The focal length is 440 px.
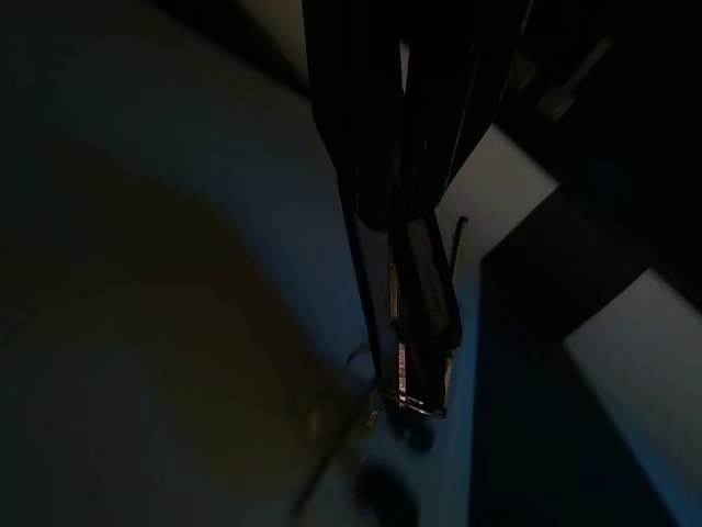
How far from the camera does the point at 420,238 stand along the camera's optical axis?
106mm

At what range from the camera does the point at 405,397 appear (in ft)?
0.402

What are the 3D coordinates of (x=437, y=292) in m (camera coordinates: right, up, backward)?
(0.022, -0.006, -0.112)

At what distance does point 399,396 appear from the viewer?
12.4 cm

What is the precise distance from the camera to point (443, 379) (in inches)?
4.67

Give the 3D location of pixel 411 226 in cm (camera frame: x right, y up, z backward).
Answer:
(1.4, 1.0, -10.4)

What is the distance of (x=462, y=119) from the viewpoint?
0.072 metres

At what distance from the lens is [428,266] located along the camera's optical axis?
10.9 centimetres

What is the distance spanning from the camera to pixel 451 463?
216mm

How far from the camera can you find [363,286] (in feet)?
0.391

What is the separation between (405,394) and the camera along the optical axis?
0.401 feet

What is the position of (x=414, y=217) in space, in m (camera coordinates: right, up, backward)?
(0.014, 0.012, -0.101)
